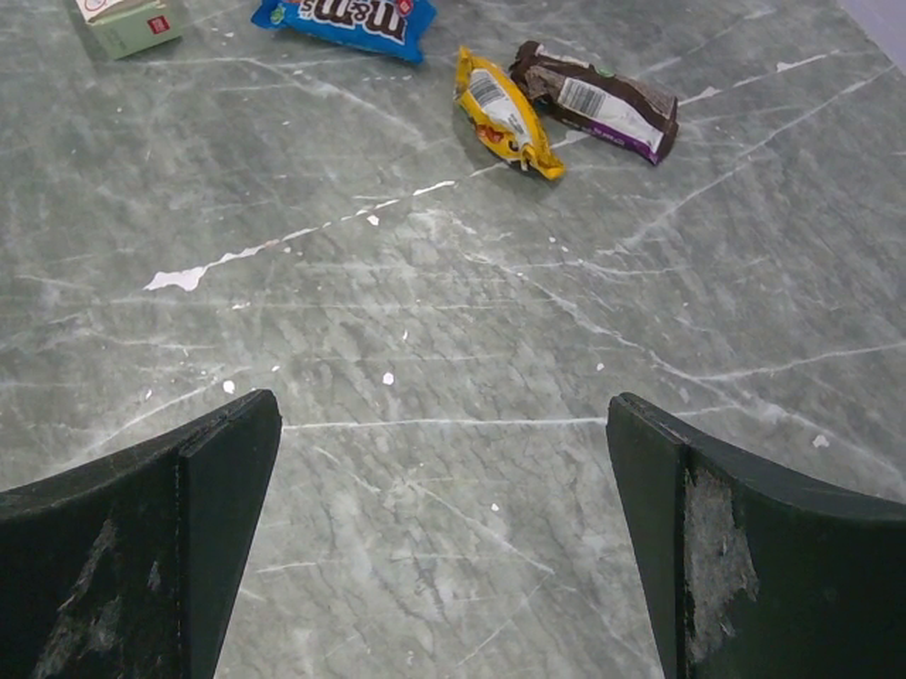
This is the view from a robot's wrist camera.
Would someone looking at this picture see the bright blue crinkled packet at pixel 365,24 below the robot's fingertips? No.
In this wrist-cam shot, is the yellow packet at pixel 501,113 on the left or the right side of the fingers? Right!
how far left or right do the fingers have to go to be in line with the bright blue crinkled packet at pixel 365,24 About 2.8 inches left.
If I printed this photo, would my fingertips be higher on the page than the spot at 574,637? Yes.
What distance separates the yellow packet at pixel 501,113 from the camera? About 14.4 inches from the camera.
